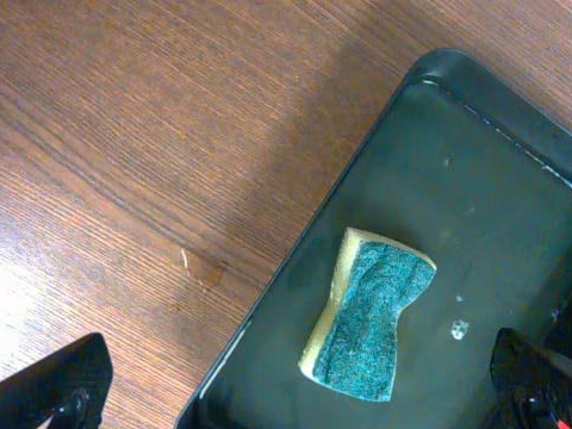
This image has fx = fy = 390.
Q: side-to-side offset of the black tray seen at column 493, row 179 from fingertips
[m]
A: Right: 0.125 m
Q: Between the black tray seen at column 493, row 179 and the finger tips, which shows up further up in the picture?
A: The black tray seen at column 493, row 179
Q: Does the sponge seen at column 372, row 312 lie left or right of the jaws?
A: Right
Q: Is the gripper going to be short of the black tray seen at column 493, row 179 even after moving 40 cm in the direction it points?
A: No
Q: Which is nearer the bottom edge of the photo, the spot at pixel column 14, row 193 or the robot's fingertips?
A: The robot's fingertips
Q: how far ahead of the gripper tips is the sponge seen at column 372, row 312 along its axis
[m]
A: 0.102 m
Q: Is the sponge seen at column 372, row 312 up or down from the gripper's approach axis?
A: Down
